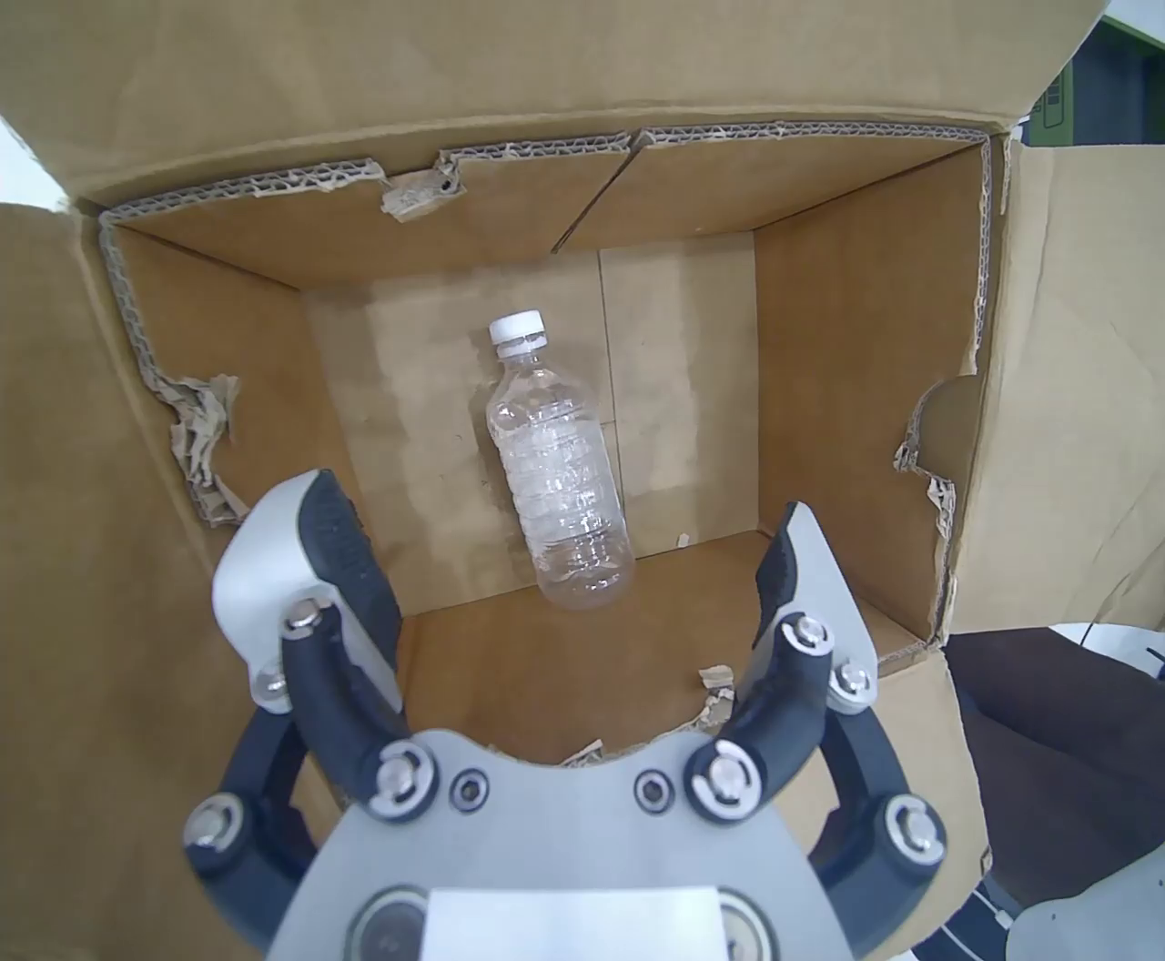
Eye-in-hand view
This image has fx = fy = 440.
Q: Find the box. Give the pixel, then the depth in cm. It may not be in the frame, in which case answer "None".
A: <845, 362>, 24.3 cm
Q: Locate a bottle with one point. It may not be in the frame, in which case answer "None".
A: <555, 453>
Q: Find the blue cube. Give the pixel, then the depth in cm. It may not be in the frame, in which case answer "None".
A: None
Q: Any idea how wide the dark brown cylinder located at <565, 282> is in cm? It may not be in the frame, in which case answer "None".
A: None
